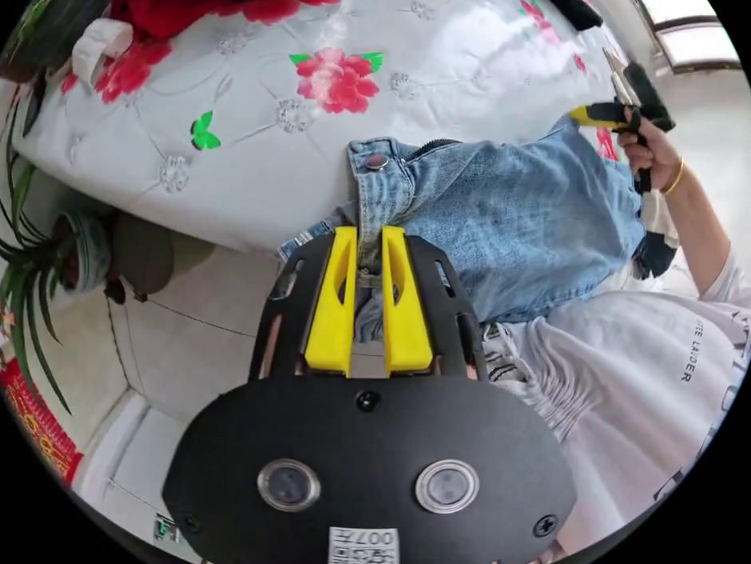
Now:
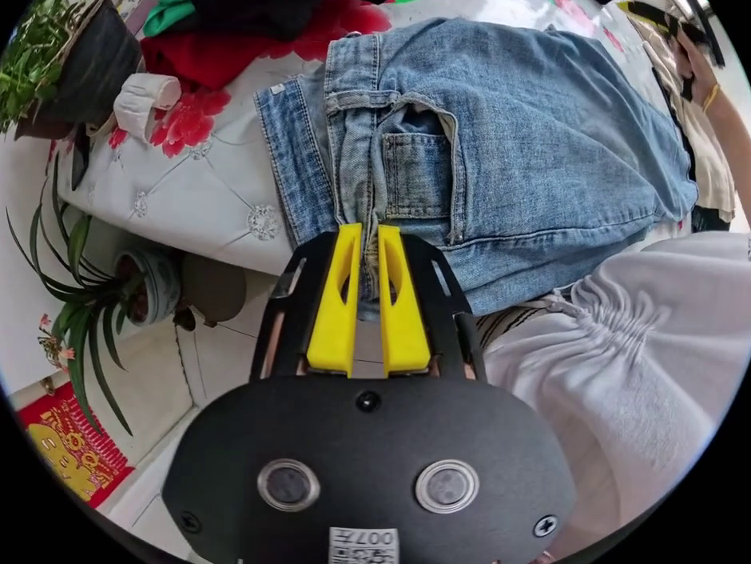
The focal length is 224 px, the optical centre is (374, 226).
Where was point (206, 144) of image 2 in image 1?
[138, 93]
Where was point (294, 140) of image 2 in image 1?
moved
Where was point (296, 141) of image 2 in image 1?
moved
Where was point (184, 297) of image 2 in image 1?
[114, 265]
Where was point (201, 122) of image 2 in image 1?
[140, 71]
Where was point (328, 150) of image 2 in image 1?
moved
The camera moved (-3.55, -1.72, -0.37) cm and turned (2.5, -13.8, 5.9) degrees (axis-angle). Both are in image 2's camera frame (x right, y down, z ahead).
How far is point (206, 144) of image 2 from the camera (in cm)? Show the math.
Match in image 1: (138, 93)
Lens distortion: too large to triangulate
Depth ~ 17.7 cm
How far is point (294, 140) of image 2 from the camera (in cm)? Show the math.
Match in image 1: it moved, so can't triangulate
Depth ~ 16.4 cm
